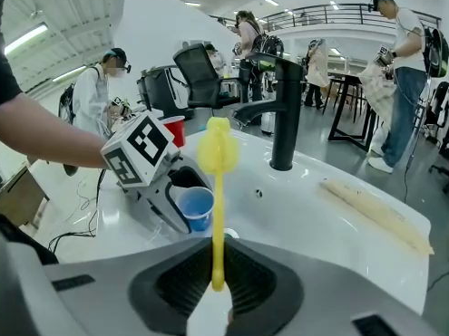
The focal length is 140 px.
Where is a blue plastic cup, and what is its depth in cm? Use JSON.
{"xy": [196, 201], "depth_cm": 26.6}
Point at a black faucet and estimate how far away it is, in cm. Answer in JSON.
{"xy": [288, 72], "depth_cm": 15.4}
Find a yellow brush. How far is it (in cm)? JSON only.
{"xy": [218, 151], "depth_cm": 12.7}
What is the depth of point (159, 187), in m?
0.197
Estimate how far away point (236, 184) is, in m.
0.257
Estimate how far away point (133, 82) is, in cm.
224.1
